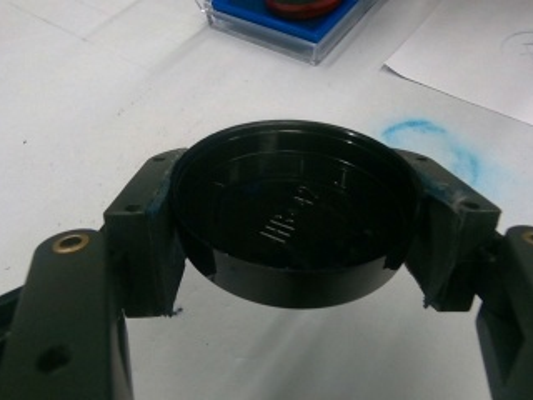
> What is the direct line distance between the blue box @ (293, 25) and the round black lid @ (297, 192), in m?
0.142 m
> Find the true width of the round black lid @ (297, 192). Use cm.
5.8 cm
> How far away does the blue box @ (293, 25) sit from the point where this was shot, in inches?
8.2 in
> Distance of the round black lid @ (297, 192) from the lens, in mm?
107 mm
